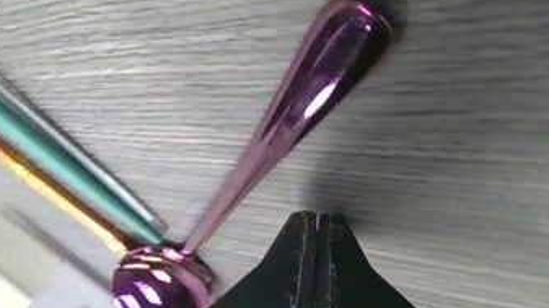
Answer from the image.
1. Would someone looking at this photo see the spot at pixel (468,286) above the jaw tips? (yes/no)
No
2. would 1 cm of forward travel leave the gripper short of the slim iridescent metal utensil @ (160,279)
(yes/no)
Yes
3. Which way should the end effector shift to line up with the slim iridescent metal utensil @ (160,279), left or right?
Left
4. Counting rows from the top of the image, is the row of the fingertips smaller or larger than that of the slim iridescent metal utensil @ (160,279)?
Smaller
